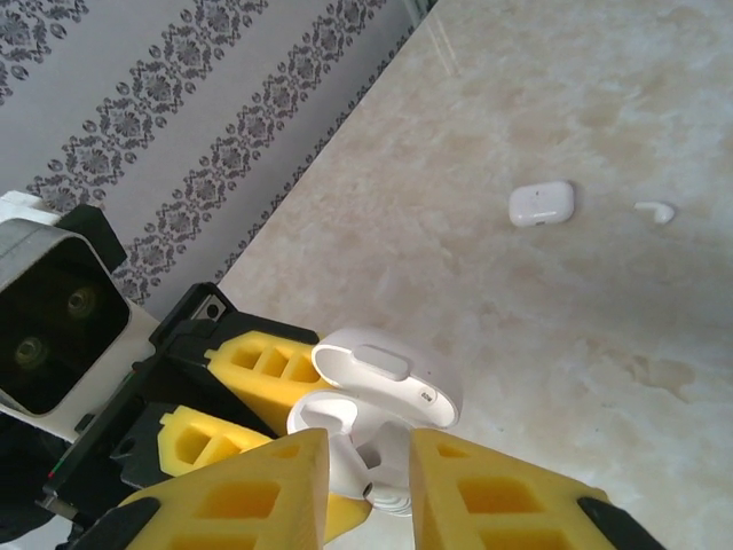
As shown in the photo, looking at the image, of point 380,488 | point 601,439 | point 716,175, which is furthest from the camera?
point 716,175

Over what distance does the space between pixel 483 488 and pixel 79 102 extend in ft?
2.003

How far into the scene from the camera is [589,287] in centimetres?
39.0

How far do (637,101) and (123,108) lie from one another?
0.580m

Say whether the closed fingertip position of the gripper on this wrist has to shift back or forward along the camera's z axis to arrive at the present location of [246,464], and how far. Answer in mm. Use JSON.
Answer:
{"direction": "back", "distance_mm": 20}

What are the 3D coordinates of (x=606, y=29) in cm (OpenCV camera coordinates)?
(27.9, -29.2, 51.9)

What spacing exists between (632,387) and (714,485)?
75mm

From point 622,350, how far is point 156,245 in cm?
58.3

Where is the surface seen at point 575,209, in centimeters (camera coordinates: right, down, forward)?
(20.1, -6.8, 43.1)

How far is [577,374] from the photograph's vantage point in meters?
0.362

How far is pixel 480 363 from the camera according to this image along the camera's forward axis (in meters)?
0.405

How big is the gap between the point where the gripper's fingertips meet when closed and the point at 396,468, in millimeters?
32

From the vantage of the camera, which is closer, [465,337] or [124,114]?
[465,337]

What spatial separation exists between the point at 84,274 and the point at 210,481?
9.8cm

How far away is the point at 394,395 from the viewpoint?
0.405ft

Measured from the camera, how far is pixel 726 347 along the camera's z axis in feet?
1.056

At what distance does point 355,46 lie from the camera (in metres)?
0.729

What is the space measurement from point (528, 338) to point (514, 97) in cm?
30.8

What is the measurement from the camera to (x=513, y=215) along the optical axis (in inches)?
17.40

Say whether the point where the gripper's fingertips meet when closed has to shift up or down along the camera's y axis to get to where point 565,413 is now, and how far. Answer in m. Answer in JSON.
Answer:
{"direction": "down", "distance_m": 0.070}

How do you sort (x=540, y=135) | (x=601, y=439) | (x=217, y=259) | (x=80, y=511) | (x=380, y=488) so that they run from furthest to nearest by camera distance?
(x=217, y=259)
(x=540, y=135)
(x=601, y=439)
(x=80, y=511)
(x=380, y=488)

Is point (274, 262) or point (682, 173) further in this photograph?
point (274, 262)

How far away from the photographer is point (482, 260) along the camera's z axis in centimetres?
45.4

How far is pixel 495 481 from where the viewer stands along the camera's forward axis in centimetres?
7.0

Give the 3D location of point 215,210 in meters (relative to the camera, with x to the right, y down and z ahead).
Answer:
(-0.226, -0.104, 0.675)

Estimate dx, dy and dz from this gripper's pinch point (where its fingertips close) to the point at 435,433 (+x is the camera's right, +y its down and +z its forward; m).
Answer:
(0.012, -0.006, -0.008)
